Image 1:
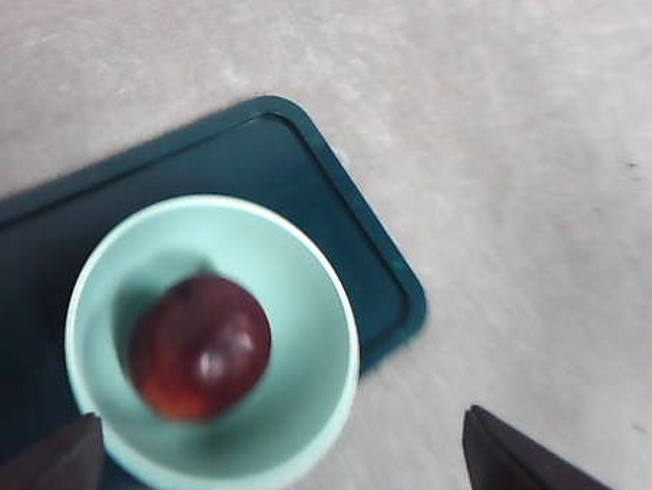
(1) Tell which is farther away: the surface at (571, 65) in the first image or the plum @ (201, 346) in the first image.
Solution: That would be the surface at (571, 65) in the first image.
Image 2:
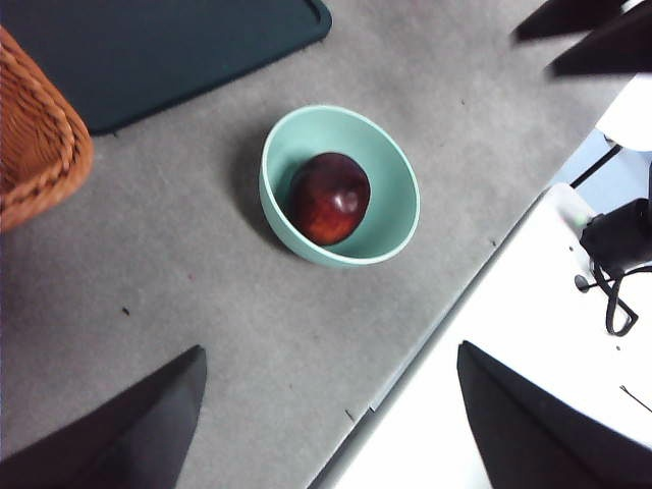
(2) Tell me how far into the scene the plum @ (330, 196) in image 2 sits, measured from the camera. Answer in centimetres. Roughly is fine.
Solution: 31 cm, roughly.
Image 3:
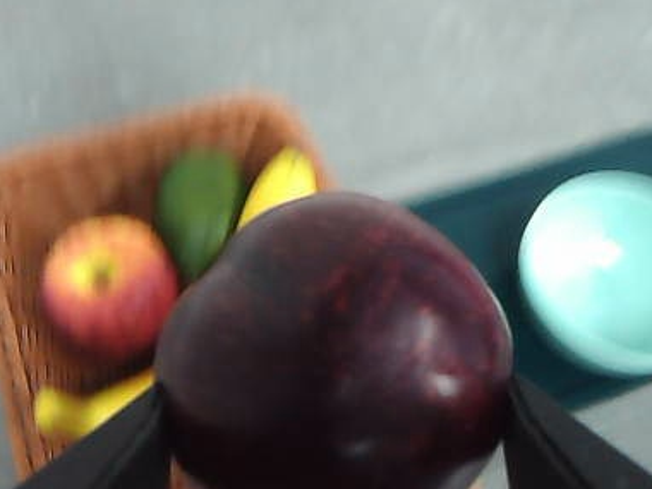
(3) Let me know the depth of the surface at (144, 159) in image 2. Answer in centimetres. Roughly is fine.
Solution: Around 32 cm.
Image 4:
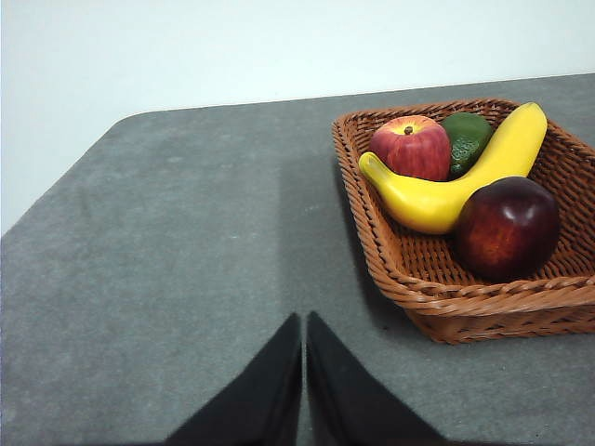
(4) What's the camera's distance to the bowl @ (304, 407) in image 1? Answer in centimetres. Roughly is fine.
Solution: Approximately 28 cm.
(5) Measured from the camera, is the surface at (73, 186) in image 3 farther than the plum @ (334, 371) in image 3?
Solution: yes
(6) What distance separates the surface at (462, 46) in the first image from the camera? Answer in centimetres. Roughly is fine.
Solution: The camera is 48 cm from the surface at (462, 46) in the first image.
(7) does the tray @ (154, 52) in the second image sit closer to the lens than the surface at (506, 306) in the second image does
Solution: yes
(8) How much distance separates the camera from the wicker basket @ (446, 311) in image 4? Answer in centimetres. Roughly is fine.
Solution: 21 cm or so.
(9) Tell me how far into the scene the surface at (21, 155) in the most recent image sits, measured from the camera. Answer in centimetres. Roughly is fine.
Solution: Its depth is about 73 cm.
